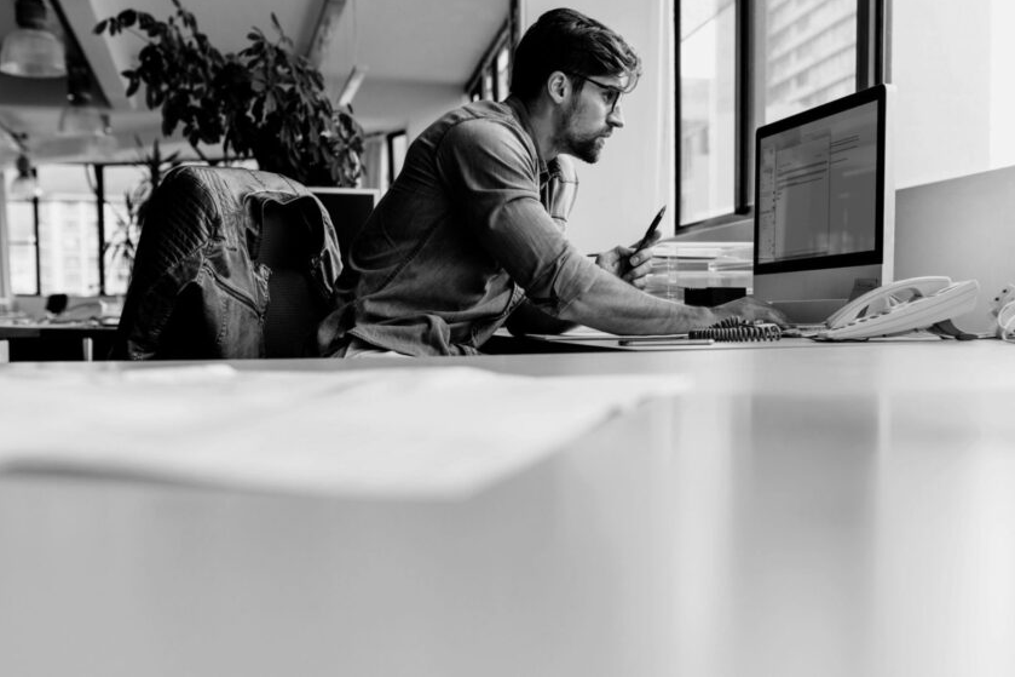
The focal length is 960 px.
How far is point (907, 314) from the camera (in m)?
1.523
